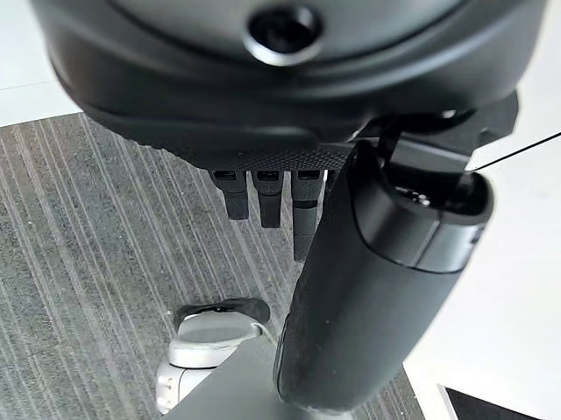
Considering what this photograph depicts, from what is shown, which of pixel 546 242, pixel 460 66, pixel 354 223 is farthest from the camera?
pixel 546 242

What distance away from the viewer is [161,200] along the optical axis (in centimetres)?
56.1

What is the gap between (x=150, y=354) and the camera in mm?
518

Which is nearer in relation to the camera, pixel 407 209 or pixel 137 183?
pixel 407 209

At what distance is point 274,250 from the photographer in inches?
24.59

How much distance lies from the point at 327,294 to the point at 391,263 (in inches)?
0.96

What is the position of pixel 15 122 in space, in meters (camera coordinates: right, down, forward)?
(-0.536, -0.189, 0.502)

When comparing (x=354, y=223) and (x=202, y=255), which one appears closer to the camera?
(x=354, y=223)

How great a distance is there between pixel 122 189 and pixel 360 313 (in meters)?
0.597

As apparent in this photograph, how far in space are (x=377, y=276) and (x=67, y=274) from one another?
0.620m

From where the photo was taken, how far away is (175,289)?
1.789 ft

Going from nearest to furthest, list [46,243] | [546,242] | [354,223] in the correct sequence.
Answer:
[354,223] → [546,242] → [46,243]

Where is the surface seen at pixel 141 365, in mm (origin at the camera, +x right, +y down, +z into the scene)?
(-292, 280, 511)

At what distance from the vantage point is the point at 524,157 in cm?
33.7

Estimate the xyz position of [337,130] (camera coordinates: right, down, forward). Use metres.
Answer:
(0.012, -0.023, 0.068)

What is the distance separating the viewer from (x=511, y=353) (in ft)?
1.408

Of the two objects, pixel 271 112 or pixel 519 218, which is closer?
pixel 271 112

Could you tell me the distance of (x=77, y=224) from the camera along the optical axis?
20.14 inches

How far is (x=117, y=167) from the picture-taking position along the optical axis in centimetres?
54.6

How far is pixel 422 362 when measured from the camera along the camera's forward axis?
2.036 ft

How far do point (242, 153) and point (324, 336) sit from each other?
70 mm

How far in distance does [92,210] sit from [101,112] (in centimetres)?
57.8
